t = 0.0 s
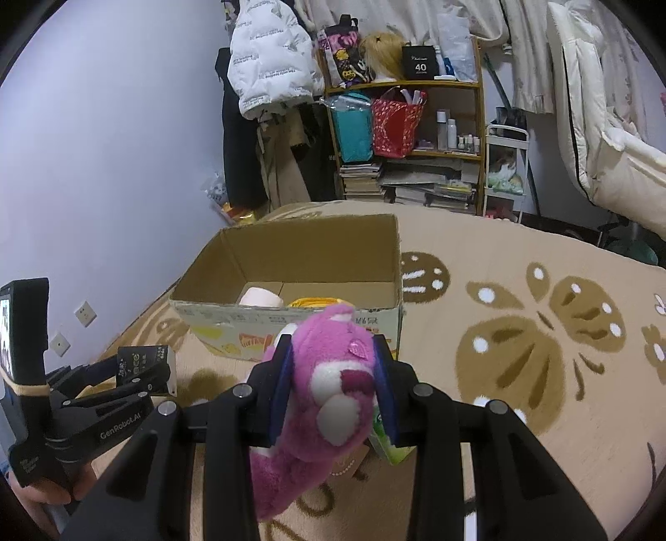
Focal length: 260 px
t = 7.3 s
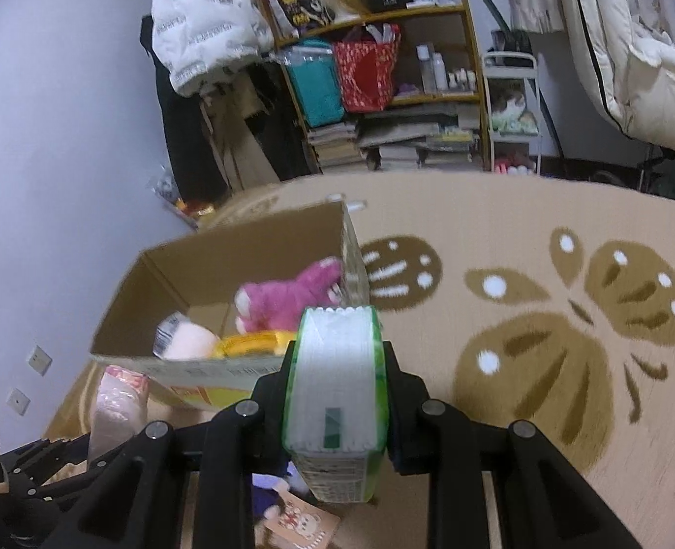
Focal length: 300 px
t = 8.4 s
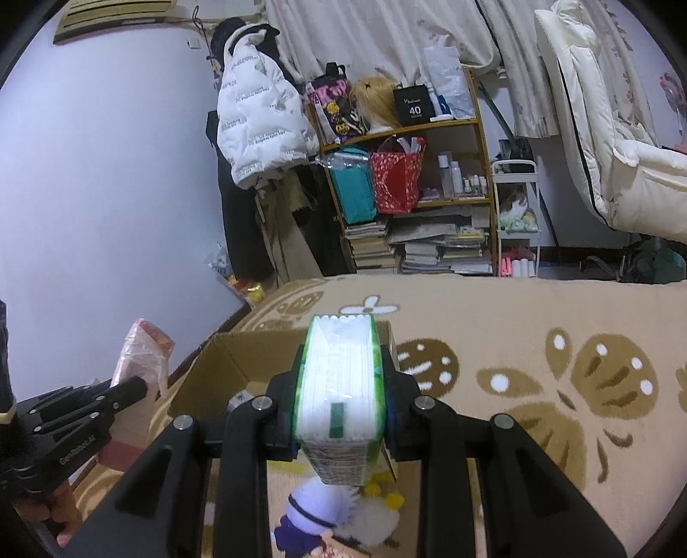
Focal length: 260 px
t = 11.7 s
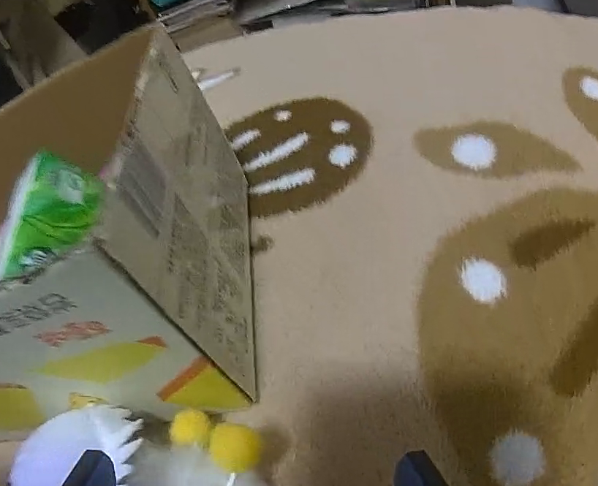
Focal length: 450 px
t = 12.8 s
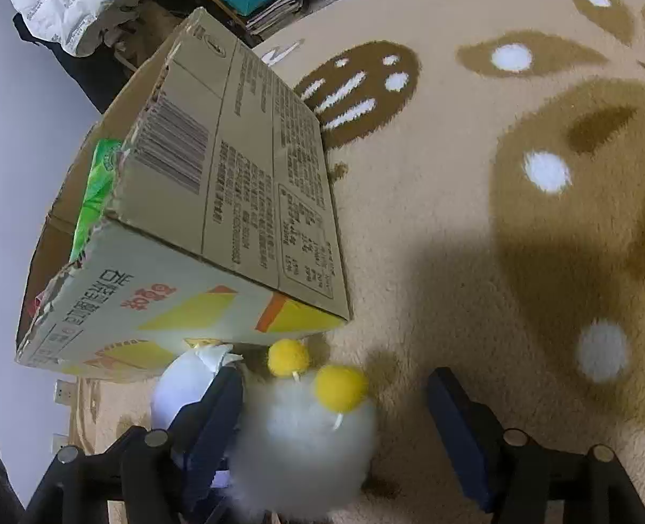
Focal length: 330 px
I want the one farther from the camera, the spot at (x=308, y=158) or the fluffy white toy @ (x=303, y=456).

spot at (x=308, y=158)

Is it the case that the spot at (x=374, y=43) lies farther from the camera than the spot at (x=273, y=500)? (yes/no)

yes

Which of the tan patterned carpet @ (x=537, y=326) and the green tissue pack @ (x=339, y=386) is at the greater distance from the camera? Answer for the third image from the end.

tan patterned carpet

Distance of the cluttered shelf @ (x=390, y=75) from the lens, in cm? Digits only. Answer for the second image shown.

83.5

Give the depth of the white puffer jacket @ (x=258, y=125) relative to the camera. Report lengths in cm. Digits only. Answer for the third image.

79.0

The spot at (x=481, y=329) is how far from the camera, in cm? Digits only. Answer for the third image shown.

36.8

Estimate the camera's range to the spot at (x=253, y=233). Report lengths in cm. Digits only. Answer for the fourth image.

24.1

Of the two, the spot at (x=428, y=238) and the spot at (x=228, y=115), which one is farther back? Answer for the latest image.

spot at (x=428, y=238)

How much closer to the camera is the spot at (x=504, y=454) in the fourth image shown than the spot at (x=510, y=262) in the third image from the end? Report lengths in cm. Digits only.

88.7

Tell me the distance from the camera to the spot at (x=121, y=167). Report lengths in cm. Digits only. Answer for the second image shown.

94.4

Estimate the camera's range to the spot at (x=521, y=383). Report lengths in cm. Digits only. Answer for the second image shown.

20.5

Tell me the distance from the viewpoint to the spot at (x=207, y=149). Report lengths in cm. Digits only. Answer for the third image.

114.4

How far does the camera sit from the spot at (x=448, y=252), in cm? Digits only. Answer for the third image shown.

112.4

